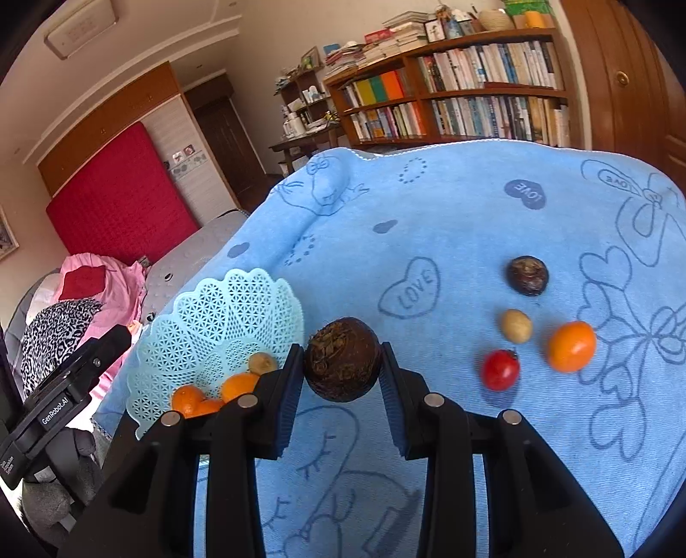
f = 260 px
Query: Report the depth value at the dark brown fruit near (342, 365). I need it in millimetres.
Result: around 104 mm
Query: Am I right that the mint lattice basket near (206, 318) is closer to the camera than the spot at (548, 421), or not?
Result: no
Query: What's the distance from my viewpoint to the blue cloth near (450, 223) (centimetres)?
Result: around 30.0 cm
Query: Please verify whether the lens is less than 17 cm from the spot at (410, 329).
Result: no
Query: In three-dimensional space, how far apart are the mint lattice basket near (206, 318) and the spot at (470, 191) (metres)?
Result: around 0.399 m
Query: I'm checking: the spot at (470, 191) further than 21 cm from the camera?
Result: yes
